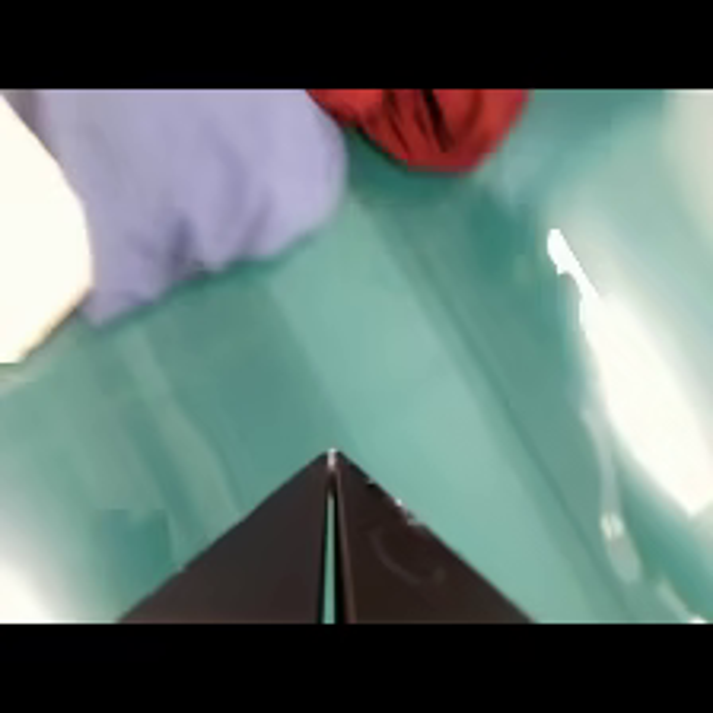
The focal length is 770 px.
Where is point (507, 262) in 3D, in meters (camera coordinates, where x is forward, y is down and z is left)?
(0.502, -0.070, -0.115)

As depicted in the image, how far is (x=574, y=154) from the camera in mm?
540

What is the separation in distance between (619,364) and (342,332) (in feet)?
0.611

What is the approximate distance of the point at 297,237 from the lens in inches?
18.23

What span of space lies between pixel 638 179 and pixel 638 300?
92 millimetres

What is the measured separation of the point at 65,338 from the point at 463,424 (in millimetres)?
238

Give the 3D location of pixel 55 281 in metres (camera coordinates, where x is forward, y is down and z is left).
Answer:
(0.395, -0.045, 0.143)

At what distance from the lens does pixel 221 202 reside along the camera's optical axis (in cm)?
41.5

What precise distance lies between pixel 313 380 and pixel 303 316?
1.59 inches

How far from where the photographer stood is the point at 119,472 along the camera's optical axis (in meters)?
0.416

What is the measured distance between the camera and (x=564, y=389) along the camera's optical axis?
1.600 feet

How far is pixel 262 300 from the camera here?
0.462m

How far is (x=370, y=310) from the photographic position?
18.69 inches

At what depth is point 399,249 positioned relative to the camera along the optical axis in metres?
0.490

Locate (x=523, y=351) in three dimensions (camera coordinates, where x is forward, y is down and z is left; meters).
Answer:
(0.488, -0.011, -0.122)

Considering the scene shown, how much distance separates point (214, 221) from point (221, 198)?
13 millimetres

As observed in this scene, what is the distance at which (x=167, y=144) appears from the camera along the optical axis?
0.400 m

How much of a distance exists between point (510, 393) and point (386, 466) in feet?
0.311
